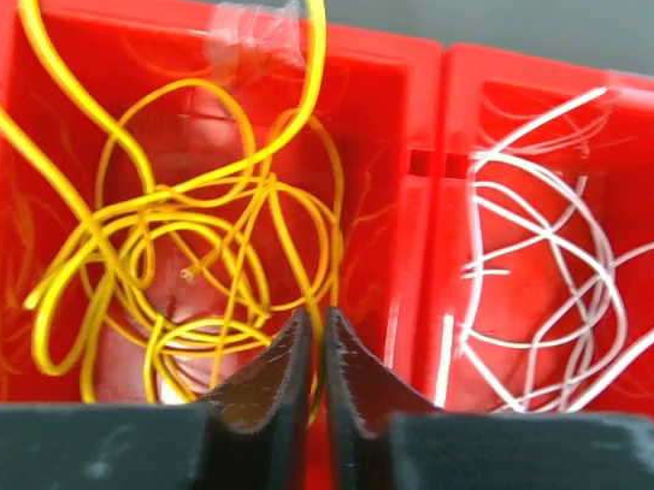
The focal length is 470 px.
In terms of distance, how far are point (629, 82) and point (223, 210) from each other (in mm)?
142

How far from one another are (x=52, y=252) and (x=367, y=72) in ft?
0.36

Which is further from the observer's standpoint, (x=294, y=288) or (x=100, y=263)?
(x=294, y=288)

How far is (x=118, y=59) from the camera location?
0.14 meters

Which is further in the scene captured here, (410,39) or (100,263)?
(100,263)

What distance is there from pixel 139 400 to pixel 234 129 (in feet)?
0.38

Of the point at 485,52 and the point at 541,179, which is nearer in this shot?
the point at 485,52

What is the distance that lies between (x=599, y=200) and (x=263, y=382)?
7.62 inches

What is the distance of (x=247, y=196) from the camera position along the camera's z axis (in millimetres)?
189

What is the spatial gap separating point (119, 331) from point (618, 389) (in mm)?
208

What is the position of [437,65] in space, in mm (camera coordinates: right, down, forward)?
(30, -49, 130)

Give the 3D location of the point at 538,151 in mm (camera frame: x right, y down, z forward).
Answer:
(87, -39, 194)

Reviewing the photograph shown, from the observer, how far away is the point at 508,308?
21.1 centimetres

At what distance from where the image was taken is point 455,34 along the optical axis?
8.42 inches

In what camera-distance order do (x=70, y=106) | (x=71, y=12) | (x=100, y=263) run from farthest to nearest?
(x=100, y=263) → (x=70, y=106) → (x=71, y=12)

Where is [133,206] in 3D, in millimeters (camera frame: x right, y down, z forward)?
(-66, -13, 160)

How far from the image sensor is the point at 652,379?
0.18 meters

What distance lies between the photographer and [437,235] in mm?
129

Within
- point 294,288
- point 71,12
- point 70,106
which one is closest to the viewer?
point 71,12

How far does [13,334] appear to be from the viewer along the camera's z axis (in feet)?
0.42

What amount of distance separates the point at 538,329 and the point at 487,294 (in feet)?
0.10

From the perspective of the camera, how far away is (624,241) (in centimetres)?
20.3

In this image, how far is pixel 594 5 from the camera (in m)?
0.22
